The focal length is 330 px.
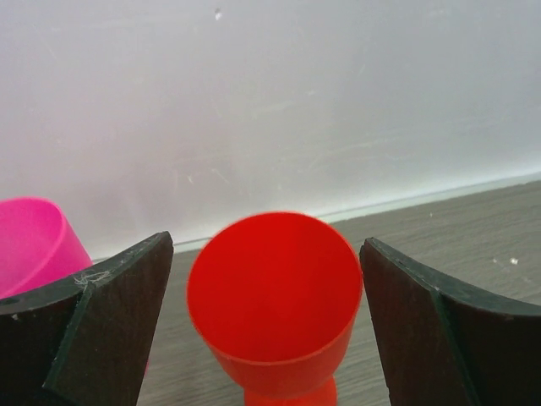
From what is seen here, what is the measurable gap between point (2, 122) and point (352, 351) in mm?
358

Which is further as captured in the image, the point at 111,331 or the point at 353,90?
the point at 353,90

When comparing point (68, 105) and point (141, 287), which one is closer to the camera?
point (141, 287)

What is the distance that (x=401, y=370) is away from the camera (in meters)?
0.105

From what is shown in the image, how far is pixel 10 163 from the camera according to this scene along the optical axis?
0.981 ft

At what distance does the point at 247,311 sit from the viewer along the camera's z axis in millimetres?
206

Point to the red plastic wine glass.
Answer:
(275, 296)

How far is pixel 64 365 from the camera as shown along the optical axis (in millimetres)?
71

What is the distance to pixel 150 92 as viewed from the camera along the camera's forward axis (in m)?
0.287

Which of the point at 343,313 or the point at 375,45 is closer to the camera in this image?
the point at 343,313

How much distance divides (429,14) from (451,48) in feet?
0.153

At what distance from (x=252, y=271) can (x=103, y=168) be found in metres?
0.212

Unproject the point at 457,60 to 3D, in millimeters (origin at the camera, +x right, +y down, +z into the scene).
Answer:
(189, -145, 331)

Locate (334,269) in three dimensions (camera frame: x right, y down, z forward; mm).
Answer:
(34, 35, 178)

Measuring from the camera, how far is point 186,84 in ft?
0.947

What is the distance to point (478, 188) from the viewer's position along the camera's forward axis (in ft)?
1.442

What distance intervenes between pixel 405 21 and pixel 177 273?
1.096ft

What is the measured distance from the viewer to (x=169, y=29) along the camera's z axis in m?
0.259
